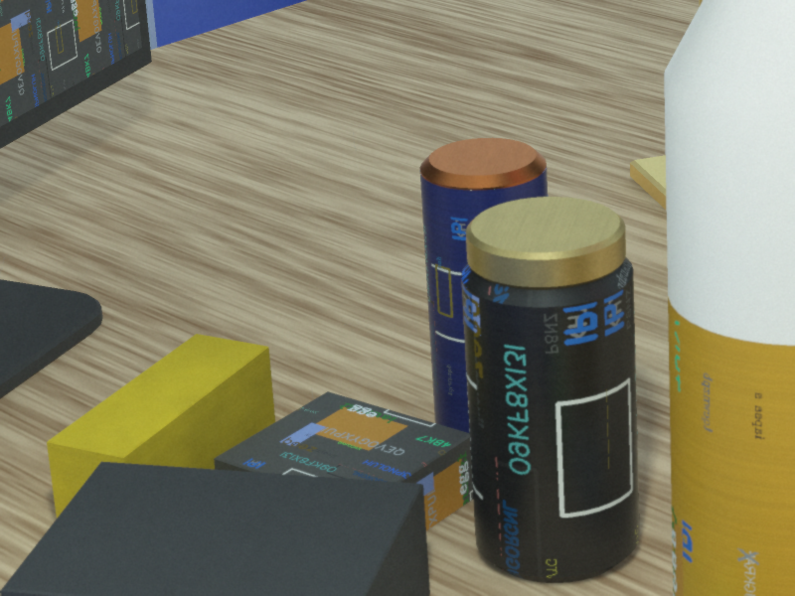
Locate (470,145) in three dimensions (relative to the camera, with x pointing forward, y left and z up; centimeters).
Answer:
(103.7, -3.1, 6.5)

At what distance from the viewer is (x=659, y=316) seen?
1190 mm

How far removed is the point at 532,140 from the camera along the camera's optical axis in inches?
56.24

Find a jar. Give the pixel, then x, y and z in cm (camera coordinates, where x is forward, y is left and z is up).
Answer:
[552, 387], at (92.2, -5.8, -3.4)

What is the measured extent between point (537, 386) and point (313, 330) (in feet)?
0.96

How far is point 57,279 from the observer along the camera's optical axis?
1278 mm

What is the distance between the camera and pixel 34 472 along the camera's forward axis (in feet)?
3.54

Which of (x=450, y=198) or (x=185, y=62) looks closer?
(x=450, y=198)

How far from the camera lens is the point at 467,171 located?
1009mm

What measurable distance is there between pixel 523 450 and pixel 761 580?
13.8 cm

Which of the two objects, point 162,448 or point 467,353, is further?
point 162,448

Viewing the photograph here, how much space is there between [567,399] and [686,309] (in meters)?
0.12

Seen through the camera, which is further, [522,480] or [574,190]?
[574,190]

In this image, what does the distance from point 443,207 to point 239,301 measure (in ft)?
0.82

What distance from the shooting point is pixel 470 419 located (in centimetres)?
95.8

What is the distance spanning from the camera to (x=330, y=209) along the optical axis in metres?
1.35

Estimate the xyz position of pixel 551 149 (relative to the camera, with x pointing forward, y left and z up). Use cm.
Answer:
(141.3, -8.9, 8.6)

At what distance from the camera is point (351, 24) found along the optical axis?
1.66 meters
